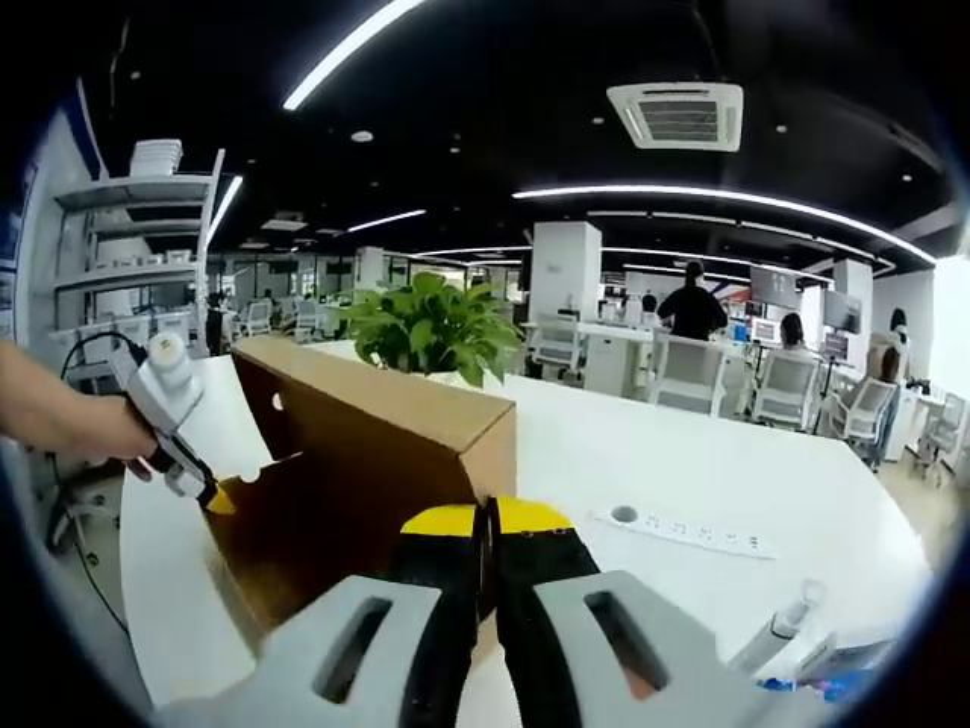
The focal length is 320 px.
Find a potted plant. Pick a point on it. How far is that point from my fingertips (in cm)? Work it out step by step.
Where the fingertips would meet: at (513, 489), depth ~ 12.8 cm
Potted plant: at (426, 326), depth ~ 54.8 cm
Forward = object depth - fingertip depth = 54.8 - 12.8 = 42.0 cm
Right of the fingertips ~ -11.7 cm
Down from the fingertips ~ -11.1 cm
Distance = sqrt(forward**2 + right**2 + down**2) = sqrt(42.0**2 + (-11.7)**2 + (-11.1)**2) = 45.0 cm
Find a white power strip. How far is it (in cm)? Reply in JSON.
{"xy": [625, 516], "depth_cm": 38.7}
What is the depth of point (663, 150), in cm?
225.9
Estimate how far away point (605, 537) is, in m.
0.347
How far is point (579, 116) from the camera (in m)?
2.020
